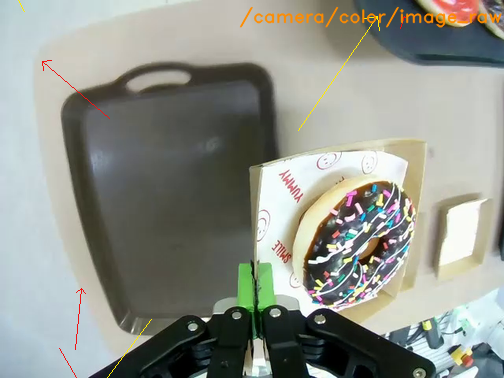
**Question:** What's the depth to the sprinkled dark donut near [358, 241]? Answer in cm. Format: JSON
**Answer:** {"estimate_cm": 16.1}

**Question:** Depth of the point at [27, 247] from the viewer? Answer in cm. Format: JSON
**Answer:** {"estimate_cm": 39.1}

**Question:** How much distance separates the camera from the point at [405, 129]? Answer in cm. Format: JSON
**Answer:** {"estimate_cm": 37.3}

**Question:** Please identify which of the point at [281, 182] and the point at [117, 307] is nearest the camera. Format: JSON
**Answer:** {"estimate": "point at [281, 182]"}

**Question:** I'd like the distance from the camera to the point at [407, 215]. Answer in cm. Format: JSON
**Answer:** {"estimate_cm": 17.3}

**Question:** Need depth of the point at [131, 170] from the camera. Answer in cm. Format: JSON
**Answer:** {"estimate_cm": 36.5}

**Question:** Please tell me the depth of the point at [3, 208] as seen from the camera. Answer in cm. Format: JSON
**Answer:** {"estimate_cm": 37.0}

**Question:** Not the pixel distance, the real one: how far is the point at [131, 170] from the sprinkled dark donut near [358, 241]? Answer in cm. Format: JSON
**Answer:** {"estimate_cm": 31.1}

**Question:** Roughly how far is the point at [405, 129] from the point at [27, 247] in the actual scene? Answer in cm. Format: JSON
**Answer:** {"estimate_cm": 65.7}

